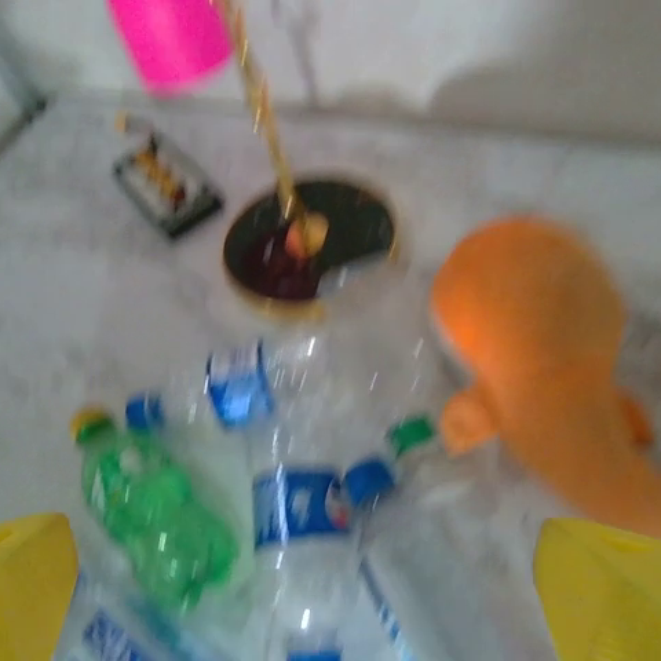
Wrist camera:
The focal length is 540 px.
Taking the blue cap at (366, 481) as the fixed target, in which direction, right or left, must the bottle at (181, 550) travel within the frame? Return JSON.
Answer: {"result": "right"}
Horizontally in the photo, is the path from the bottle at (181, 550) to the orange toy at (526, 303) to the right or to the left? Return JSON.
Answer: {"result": "right"}
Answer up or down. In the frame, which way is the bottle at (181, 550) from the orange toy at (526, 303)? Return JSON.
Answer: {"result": "down"}
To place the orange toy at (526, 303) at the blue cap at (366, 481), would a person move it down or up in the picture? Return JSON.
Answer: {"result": "down"}
